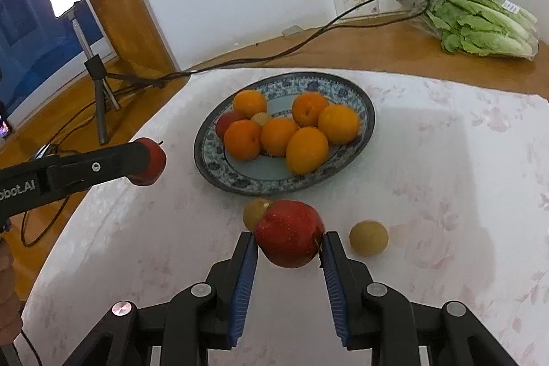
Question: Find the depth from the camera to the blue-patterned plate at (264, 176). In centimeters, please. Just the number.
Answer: 22.7

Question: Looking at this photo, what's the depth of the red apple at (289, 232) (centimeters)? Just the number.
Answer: 10.8

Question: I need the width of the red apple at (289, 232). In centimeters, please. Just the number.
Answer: 2.8

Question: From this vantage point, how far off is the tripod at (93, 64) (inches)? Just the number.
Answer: 13.7

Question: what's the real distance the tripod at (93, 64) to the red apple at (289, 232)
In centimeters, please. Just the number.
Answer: 47.0

